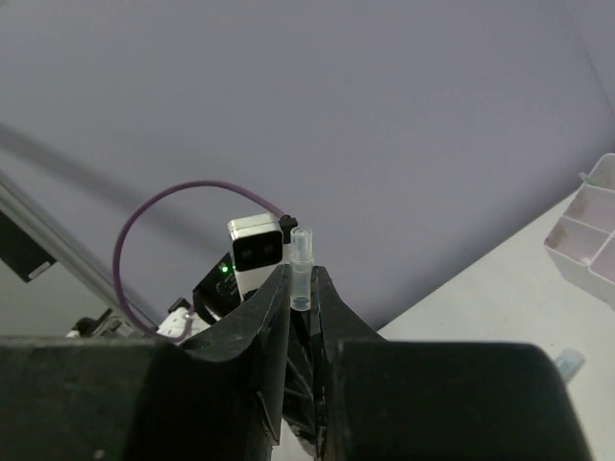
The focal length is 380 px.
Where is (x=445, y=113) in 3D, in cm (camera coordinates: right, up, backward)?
(24.9, 21.9, -72.2)

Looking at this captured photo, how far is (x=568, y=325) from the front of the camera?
525mm

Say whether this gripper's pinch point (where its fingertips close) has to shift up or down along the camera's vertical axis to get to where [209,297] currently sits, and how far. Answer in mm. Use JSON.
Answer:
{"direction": "down", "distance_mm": 49}

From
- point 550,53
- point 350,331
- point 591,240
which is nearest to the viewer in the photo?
point 350,331

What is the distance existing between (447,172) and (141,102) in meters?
0.589

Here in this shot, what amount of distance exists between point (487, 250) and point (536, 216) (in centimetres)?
12.5

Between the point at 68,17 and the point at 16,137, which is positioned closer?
the point at 68,17

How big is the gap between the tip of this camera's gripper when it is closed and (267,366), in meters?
0.078

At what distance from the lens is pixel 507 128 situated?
2.436ft

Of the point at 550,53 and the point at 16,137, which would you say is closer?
the point at 16,137

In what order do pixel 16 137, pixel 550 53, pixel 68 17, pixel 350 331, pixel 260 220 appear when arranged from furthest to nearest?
pixel 550 53 > pixel 16 137 > pixel 68 17 > pixel 260 220 > pixel 350 331

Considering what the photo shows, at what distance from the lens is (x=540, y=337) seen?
1.764ft

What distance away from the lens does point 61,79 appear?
635 millimetres

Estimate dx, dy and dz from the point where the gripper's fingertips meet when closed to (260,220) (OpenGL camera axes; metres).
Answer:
(-0.038, 0.025, -0.155)

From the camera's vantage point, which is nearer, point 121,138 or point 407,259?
point 121,138

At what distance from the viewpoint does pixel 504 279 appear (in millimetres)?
674

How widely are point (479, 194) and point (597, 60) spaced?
32.5 cm

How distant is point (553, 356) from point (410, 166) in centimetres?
40.4

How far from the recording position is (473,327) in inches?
24.93

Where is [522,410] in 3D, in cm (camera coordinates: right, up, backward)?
(1.7, -1.5, -3.0)

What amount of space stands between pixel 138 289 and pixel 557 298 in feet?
2.476

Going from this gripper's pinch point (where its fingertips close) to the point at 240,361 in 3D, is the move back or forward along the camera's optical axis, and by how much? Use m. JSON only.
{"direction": "back", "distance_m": 0.092}

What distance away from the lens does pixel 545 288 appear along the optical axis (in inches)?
23.65

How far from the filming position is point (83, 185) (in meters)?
0.691

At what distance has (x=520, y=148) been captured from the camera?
0.757m

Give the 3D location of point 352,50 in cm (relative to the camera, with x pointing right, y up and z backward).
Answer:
(6.5, 31.7, -66.9)

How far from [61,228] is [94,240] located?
0.064 metres
